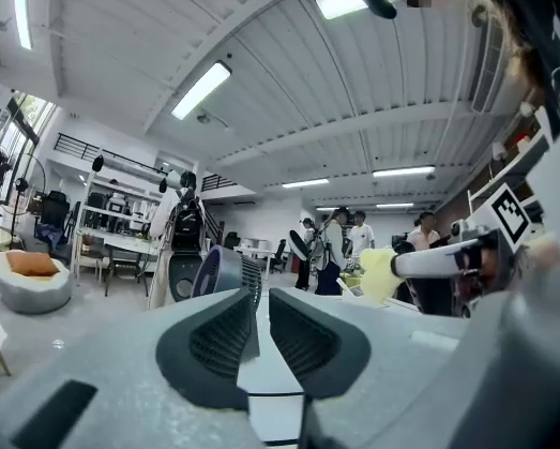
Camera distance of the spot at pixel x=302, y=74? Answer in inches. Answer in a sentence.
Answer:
The depth of the spot at pixel x=302, y=74 is 58.1 inches.
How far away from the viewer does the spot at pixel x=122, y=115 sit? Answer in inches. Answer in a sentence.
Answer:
From the lens, the spot at pixel x=122, y=115 is about 72.2 inches away.
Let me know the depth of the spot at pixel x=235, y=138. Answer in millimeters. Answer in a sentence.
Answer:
Looking through the camera, the spot at pixel x=235, y=138 is about 2897 millimeters away.
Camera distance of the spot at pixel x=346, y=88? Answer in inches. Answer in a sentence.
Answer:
The z-distance from the camera to the spot at pixel x=346, y=88 is 62.9 inches.
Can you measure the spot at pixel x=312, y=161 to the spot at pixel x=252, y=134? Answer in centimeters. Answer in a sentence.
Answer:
The spot at pixel x=252, y=134 lies at a distance from the spot at pixel x=312, y=161 of about 154.4 centimeters.
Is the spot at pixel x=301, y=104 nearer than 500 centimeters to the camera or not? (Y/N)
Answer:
Y.
